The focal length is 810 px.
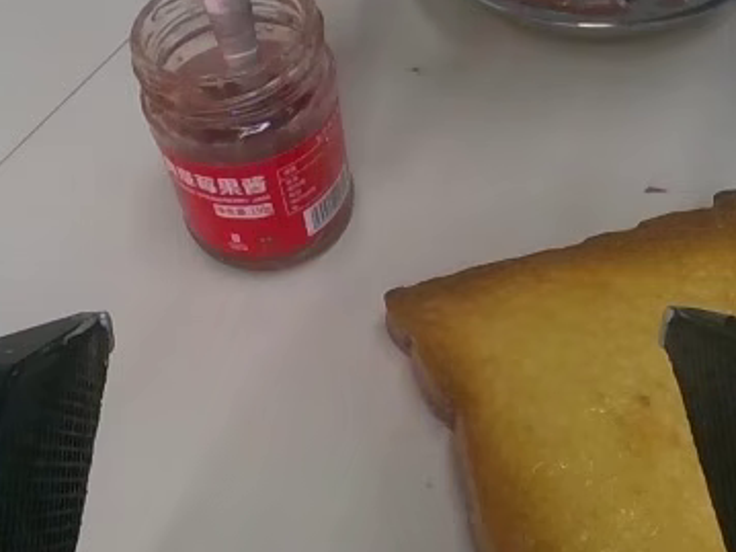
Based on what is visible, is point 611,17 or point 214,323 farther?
point 611,17

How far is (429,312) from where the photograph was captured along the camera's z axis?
22.4 cm

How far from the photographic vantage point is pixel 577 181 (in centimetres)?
27.5

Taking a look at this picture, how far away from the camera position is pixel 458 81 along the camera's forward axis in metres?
0.31

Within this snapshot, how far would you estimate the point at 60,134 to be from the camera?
0.31m

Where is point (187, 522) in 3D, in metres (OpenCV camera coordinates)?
(-0.048, 0.066, 0.213)

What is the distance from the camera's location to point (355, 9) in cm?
34.1

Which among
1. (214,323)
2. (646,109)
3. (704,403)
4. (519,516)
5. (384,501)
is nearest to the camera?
(704,403)

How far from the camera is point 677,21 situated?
29.7 centimetres

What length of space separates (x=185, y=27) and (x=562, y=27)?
0.498ft

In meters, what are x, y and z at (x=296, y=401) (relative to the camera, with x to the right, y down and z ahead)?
(-0.021, 0.036, 0.233)

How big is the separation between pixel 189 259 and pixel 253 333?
0.04 metres

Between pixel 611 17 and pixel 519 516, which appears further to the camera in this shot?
pixel 611 17

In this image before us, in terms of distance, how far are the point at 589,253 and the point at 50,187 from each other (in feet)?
0.63

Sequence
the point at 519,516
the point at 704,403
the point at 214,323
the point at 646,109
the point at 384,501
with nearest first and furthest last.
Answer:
the point at 704,403 < the point at 519,516 < the point at 384,501 < the point at 214,323 < the point at 646,109

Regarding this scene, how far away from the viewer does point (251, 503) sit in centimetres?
21.6

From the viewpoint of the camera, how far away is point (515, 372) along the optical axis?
0.681ft

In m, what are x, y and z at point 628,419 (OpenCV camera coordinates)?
(0.061, 0.034, 0.197)

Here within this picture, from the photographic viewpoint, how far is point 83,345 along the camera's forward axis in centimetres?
8.9

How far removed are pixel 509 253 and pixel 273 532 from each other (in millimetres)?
112

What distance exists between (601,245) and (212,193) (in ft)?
0.36

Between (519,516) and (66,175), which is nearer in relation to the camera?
(519,516)

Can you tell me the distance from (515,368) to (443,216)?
0.08 meters
